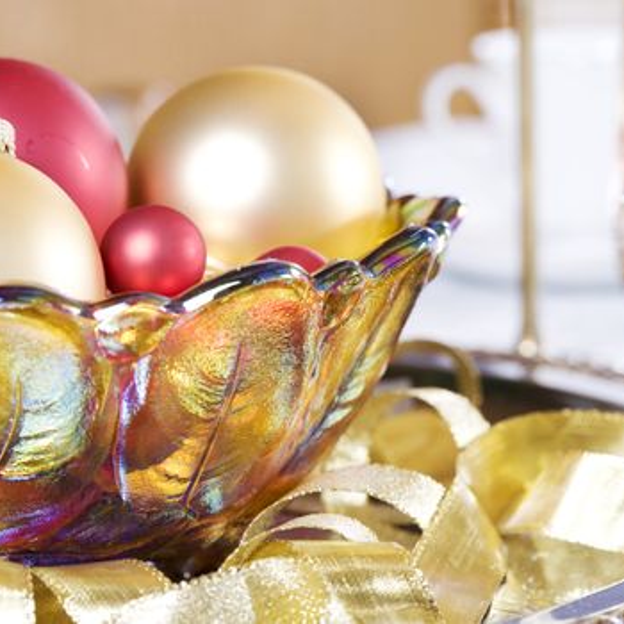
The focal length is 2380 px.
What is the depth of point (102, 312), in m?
0.440
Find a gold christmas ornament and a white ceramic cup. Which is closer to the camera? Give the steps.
Gold christmas ornament: at (262, 164), depth ≈ 53.1 cm
White ceramic cup: at (555, 131), depth ≈ 90.3 cm
Depths: 53.1 < 90.3
Closer to the camera: gold christmas ornament
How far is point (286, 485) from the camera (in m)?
0.507
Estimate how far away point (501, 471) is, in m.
0.568
